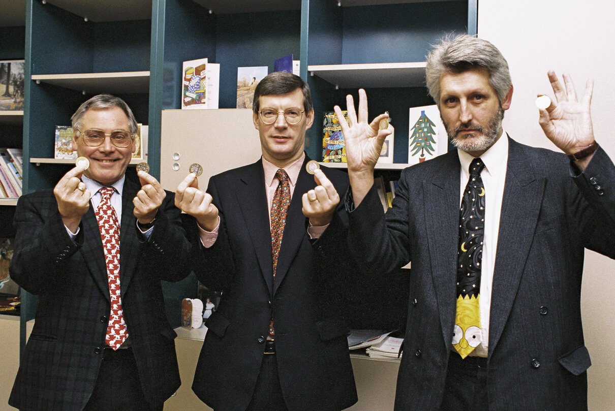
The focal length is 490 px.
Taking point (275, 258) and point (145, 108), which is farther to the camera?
point (145, 108)

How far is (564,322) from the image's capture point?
1.32m

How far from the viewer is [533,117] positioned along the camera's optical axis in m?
1.99

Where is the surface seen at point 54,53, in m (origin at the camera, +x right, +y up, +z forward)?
(-1.46, 0.88, 2.84)

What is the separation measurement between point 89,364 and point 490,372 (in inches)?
49.8

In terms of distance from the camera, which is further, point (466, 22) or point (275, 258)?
point (466, 22)

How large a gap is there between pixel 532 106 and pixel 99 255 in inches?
69.1

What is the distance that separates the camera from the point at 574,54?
1952mm

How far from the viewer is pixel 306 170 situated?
1.83 meters

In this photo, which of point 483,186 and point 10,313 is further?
point 10,313

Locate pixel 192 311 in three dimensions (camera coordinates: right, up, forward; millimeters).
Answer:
(-602, -555, 2584)

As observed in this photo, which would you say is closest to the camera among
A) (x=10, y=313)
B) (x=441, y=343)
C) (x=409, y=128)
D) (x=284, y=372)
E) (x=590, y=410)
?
(x=441, y=343)

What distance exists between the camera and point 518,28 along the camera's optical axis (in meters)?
2.00

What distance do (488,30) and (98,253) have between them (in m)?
1.75

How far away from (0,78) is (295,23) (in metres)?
1.80

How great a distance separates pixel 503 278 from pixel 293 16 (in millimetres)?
2069

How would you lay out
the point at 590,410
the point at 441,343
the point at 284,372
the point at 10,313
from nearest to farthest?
1. the point at 441,343
2. the point at 284,372
3. the point at 590,410
4. the point at 10,313

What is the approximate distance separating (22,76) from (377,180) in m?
2.21

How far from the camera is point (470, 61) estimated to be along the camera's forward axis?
4.65ft

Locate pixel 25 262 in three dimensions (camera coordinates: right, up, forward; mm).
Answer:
(-906, -185, 1583)

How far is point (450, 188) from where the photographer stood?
148 centimetres

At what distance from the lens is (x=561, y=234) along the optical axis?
1.34 metres

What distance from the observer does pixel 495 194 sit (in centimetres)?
143
